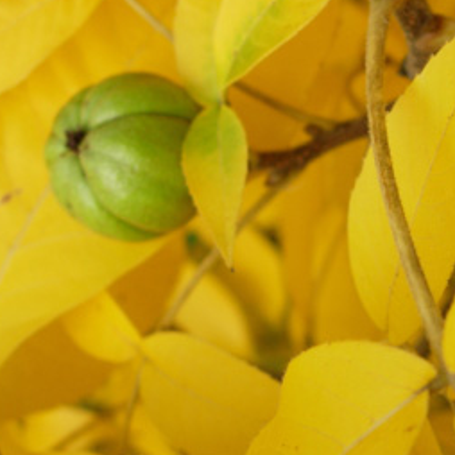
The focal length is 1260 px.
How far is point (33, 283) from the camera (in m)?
0.246
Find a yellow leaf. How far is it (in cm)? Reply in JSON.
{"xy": [24, 206], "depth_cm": 25.4}
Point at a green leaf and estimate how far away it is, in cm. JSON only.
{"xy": [201, 17], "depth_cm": 23.2}
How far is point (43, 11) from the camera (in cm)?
23.8
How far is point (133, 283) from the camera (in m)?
0.279
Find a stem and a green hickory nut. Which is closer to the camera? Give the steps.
Stem: at (391, 176), depth ≈ 18.2 cm
Green hickory nut: at (124, 156), depth ≈ 23.4 cm
Comparison: 18.2 < 23.4
Closer: stem
